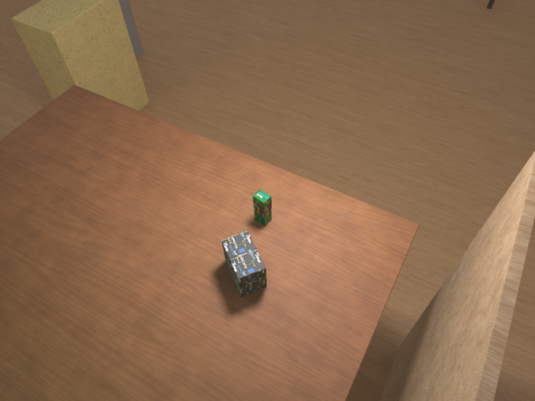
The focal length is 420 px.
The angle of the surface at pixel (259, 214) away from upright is 0°.
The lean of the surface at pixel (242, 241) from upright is 90°.
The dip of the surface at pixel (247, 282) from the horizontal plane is 90°.
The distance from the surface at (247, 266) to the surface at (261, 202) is 181 mm.
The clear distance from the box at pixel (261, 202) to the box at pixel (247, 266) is 84 mm.
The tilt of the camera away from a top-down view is 38°.
